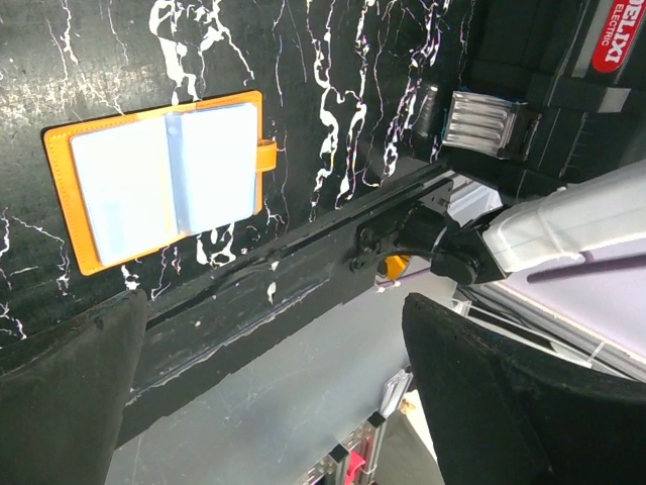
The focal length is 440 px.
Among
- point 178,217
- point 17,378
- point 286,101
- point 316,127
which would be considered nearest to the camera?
point 17,378

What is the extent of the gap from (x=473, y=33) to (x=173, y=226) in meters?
0.414

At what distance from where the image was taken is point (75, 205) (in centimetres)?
26.3

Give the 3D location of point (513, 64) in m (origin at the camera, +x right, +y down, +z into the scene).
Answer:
(0.209, -0.197, 0.504)

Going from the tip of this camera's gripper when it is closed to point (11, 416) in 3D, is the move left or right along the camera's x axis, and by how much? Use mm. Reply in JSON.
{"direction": "left", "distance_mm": 36}

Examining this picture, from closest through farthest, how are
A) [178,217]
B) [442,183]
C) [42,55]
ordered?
[42,55]
[178,217]
[442,183]

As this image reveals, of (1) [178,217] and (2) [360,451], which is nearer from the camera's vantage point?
(1) [178,217]

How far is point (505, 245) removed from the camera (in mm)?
465

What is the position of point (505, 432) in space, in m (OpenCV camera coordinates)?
(0.034, 0.036, 0.086)

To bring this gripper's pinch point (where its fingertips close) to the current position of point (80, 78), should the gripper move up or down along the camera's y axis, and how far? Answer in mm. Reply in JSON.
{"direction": "up", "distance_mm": 114}

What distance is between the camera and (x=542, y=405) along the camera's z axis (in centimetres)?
7.5

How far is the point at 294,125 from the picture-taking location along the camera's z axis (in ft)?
1.240

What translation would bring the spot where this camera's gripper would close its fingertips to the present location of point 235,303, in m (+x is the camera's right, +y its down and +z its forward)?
(-0.070, 0.042, 0.281)

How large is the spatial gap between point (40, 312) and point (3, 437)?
257 millimetres

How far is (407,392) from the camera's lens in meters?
0.942

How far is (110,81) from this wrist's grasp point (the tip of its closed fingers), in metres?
0.190

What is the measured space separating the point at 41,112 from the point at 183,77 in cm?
9.2

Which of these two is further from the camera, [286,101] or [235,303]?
[235,303]

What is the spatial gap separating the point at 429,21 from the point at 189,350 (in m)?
0.403

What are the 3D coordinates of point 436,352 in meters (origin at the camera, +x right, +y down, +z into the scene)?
(0.030, 0.030, 0.121)

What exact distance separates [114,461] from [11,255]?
253 millimetres

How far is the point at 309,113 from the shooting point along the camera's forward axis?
385 mm

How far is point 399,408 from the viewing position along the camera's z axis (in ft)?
3.114

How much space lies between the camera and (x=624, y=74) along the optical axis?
43.9 cm

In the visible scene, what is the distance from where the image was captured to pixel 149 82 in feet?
0.882

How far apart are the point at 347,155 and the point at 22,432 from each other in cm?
40.5

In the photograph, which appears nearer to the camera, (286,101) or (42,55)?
(42,55)
